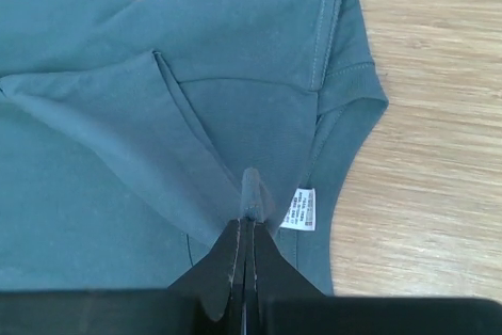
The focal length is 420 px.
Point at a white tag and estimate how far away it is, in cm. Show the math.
Position in the image: (301, 218)
Opposite edges: (297, 189), (297, 229)
Size in the image = 229 - 189 = 40 px
True size ≈ 2.5 cm
Depth = focal length * true size / size in the image = 420 * 2.5 / 40 = 26.2 cm
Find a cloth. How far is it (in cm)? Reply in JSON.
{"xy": [95, 130], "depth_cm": 28.1}
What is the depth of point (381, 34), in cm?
26.6
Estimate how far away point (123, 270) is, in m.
0.291
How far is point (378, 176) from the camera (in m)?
0.263
